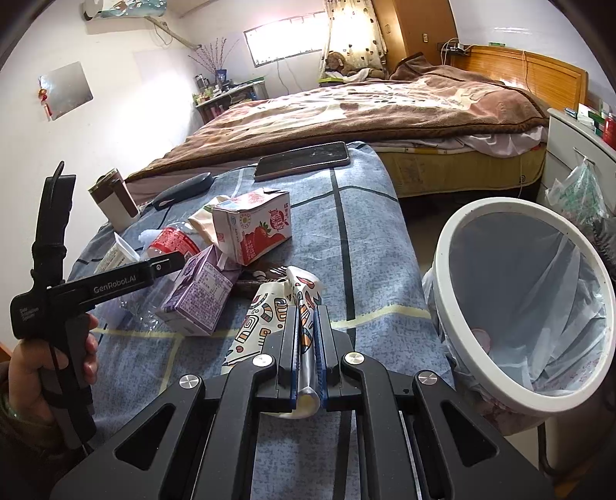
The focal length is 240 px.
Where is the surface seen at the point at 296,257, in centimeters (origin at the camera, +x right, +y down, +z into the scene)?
(-0.5, 0.2, 22.1)

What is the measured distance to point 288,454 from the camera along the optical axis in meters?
0.105

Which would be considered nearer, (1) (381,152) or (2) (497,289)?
(2) (497,289)

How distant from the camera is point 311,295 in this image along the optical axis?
0.444 ft

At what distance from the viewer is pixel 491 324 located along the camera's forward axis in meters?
0.242

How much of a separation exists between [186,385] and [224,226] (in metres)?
0.152

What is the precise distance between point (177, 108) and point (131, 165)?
895 mm

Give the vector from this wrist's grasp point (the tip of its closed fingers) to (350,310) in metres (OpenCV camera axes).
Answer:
(0.035, 0.005, 0.042)

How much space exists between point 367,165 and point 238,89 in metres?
2.410

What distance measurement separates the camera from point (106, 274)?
4.58 inches

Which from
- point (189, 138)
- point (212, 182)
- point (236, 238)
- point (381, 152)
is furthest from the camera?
point (189, 138)

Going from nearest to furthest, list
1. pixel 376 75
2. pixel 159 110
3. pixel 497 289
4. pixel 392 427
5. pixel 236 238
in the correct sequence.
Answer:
pixel 392 427 → pixel 236 238 → pixel 497 289 → pixel 159 110 → pixel 376 75

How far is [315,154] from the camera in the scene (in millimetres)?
374

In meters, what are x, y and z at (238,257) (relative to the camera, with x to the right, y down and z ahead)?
(-0.055, 0.002, 0.201)

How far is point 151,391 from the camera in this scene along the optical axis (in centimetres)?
15.3

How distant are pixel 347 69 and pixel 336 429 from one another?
2.740 m

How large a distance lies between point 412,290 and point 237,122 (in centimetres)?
132.1

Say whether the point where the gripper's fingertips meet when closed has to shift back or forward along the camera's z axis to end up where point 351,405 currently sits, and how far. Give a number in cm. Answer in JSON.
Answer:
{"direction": "back", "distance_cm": 6.3}

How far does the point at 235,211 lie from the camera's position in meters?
0.185

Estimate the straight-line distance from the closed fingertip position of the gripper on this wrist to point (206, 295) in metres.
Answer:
0.082

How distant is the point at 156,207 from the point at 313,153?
13.10 inches

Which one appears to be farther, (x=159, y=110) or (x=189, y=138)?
(x=159, y=110)

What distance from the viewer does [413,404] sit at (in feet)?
0.200

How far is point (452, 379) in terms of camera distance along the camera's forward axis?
0.392ft

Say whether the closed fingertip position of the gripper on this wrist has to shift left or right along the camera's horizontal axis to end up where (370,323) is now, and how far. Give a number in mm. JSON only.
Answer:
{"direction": "right", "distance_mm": 46}

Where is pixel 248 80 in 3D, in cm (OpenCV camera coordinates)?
(-62.7, -205.8, 218.1)

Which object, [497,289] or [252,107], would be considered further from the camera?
[252,107]
